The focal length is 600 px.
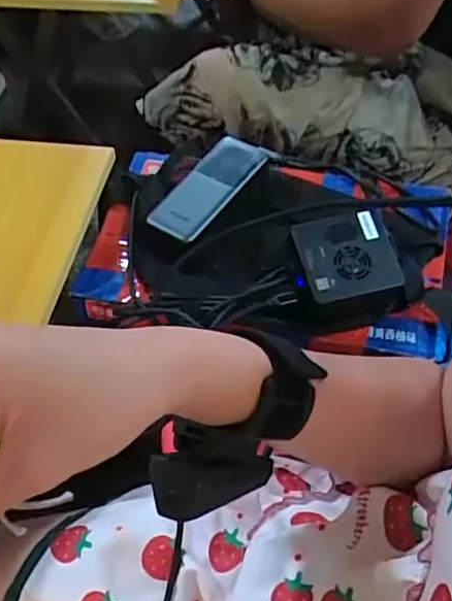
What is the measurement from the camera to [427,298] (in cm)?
50.6

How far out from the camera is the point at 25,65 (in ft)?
3.986

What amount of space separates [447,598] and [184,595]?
22.2 centimetres

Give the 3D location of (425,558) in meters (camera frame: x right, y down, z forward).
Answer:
(0.092, 0.119, 0.265)

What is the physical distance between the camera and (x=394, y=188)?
0.614 metres

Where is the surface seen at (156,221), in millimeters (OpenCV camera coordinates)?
(-63, -70, 550)

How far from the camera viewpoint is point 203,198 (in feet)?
1.860

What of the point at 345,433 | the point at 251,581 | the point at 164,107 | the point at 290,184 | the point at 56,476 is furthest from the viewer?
the point at 164,107

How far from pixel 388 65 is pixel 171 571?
62.5cm

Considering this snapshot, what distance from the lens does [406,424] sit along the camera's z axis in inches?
12.73

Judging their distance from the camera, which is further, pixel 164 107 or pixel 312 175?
pixel 164 107

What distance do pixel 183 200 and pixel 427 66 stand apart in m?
0.338

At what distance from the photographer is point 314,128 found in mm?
706

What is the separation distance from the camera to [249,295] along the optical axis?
51.8 cm

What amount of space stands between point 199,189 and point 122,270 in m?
0.107

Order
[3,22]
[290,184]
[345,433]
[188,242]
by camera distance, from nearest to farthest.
[345,433] → [188,242] → [290,184] → [3,22]

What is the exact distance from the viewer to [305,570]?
345mm

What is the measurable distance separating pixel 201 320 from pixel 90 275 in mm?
128

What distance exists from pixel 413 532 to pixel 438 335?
245 millimetres

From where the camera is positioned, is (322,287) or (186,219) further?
(186,219)

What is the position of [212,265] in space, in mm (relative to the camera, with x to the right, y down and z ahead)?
(-14, -32, 576)

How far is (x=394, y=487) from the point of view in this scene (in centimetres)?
34.6

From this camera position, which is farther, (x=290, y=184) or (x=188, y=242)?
(x=290, y=184)
